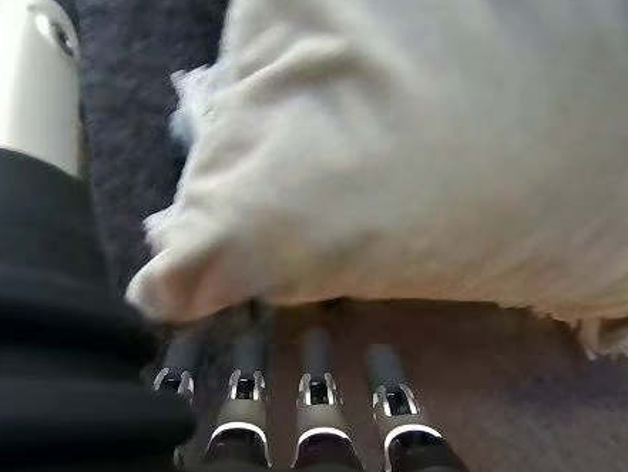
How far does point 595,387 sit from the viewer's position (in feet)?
1.360

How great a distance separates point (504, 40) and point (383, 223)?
0.237 feet

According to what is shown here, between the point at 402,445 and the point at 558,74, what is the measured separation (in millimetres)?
138

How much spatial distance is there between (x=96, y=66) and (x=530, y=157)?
0.188 metres

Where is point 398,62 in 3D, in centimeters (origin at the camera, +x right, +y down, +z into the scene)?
(2.8, -6.0, 15.9)

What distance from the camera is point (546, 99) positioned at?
172mm

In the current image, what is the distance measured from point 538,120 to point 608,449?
361 mm

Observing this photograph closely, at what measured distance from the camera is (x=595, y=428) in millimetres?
411

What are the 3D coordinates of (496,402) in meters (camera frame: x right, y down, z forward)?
(0.177, 0.164, 0.460)

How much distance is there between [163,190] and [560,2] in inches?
6.87

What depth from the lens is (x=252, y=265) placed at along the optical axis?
17.6 centimetres

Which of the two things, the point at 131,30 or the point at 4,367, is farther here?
the point at 131,30

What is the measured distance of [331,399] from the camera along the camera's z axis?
13.7 cm

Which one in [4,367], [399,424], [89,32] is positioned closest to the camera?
[4,367]

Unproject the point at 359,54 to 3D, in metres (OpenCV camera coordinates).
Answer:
(0.015, -0.063, 0.160)

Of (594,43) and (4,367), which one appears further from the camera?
(594,43)

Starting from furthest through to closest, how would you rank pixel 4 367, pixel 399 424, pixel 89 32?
pixel 89 32
pixel 399 424
pixel 4 367

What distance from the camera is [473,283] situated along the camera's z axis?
223 mm

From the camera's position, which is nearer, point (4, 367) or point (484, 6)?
point (4, 367)

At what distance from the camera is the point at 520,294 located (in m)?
0.247

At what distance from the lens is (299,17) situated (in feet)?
0.549

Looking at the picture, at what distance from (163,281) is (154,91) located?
0.312ft

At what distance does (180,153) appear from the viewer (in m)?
0.220
